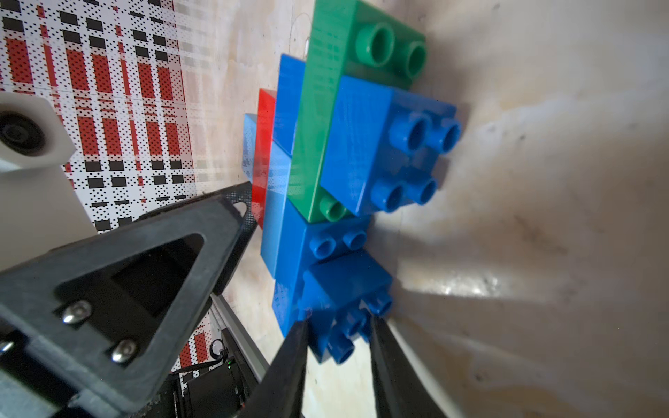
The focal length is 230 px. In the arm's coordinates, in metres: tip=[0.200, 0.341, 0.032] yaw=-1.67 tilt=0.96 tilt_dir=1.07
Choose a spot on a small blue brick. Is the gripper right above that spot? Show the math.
Small blue brick: pixel (310, 242)
Where the gripper would land: (338, 339)
Error right in the picture ≈ -0.004 m
Error up in the picture ≈ 0.038 m
Picture right, in the arm's axes = (cos(yaw), sin(yaw)) = (cos(-1.67), sin(-1.67)) = (-0.099, -0.995)
Picture up, in the arm's axes = (-sin(yaw), cos(yaw)) = (0.995, -0.099)
Move = error right * picture right + error up * picture up = -0.004 * (-0.099, -0.995) + 0.038 * (0.995, -0.099) = (0.038, 0.000) m
Goal = tip + move = (0.200, 0.341) + (0.038, 0.000) = (0.238, 0.341) m
Length of the move = sqrt(0.038^2 + 0.000^2) = 0.038 m
Lined up (within 0.02 m)? 0.038 >= 0.02, so no
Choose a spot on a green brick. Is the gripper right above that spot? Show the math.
Green brick: pixel (361, 45)
Where the gripper would land: (338, 339)
Error right in the picture ≈ 0.020 m
Error up in the picture ≈ 0.093 m
Picture right, in the arm's axes = (cos(yaw), sin(yaw)) = (cos(-1.67), sin(-1.67)) = (-0.099, -0.995)
Picture up, in the arm's axes = (-sin(yaw), cos(yaw)) = (0.995, -0.099)
Move = error right * picture right + error up * picture up = 0.020 * (-0.099, -0.995) + 0.093 * (0.995, -0.099) = (0.091, -0.029) m
Goal = tip + move = (0.200, 0.341) + (0.091, -0.029) = (0.291, 0.312) m
Length of the move = sqrt(0.091^2 + (-0.029)^2) = 0.096 m
Lined up (within 0.02 m)? 0.096 >= 0.02, so no
